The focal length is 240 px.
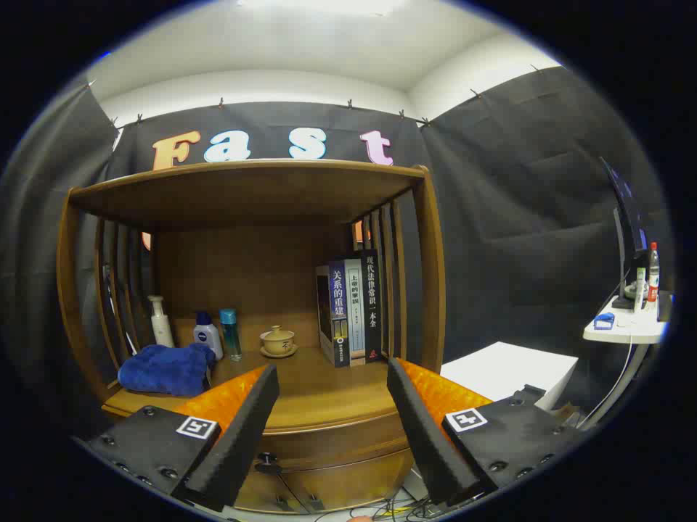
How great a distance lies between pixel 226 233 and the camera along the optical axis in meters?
0.54

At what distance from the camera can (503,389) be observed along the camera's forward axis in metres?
0.41

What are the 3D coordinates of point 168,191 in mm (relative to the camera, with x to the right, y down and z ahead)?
(-256, -121, 255)

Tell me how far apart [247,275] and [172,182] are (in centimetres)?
36.2

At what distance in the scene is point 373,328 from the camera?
0.46 m

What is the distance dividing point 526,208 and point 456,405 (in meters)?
1.17

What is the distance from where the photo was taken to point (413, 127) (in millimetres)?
1256

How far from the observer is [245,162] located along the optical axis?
248 millimetres

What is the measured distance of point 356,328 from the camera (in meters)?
0.45

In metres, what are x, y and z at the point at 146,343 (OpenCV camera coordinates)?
(-0.448, 0.207, 0.353)

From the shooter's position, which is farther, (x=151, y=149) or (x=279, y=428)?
(x=151, y=149)

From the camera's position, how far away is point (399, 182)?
13.62 inches

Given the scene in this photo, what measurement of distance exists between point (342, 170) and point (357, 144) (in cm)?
96.6

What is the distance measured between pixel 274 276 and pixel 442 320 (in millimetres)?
427

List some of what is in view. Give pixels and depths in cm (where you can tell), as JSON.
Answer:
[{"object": "crumpled blue towel", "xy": [168, 369], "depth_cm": 26.5}, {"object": "wooden cabinet", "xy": [254, 217], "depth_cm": 48.7}, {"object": "countertop", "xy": [323, 396], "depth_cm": 32.1}, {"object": "white pump bottle", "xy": [159, 320], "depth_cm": 39.1}, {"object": "drawer", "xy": [331, 449]}, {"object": "saucer", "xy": [279, 354], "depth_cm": 48.7}]

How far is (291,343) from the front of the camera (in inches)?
20.06

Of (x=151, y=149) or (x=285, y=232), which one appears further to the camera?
(x=151, y=149)

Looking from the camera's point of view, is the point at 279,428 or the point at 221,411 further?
the point at 279,428
